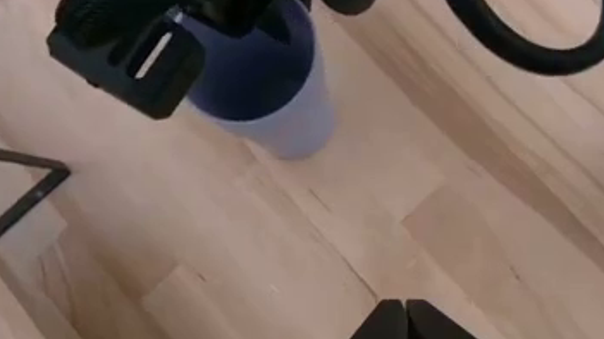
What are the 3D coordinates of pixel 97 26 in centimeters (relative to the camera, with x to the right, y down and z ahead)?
(-7.1, -5.0, 21.0)

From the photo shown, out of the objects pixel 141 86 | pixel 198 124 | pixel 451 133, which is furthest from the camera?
pixel 198 124

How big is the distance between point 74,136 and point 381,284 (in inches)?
10.24

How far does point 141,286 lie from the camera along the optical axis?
41.8 cm

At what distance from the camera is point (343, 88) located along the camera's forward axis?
1.377ft

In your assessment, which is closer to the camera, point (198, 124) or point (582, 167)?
point (582, 167)

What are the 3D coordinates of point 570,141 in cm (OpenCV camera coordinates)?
(19.0, -2.0, 38.2)

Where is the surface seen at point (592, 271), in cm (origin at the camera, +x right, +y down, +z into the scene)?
(20.1, 6.9, 36.2)

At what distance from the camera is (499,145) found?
390 mm

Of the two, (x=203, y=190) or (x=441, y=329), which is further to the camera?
(x=203, y=190)

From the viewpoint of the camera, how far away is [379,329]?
8.7cm

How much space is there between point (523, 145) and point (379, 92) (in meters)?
0.111

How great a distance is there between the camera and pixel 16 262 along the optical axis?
439 mm

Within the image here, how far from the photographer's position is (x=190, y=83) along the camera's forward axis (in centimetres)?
22.6

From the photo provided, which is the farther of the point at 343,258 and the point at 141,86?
the point at 343,258

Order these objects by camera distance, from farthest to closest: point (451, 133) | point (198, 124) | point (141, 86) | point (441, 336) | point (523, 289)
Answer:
1. point (198, 124)
2. point (451, 133)
3. point (523, 289)
4. point (141, 86)
5. point (441, 336)

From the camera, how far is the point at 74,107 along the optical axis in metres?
0.456

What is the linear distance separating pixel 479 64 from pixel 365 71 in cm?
8.3

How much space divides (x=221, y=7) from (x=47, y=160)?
0.246 meters

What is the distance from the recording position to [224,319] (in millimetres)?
402

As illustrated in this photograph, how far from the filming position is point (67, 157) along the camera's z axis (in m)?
0.449

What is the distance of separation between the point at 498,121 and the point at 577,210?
3.31 inches

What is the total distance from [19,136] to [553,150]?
1.322 feet
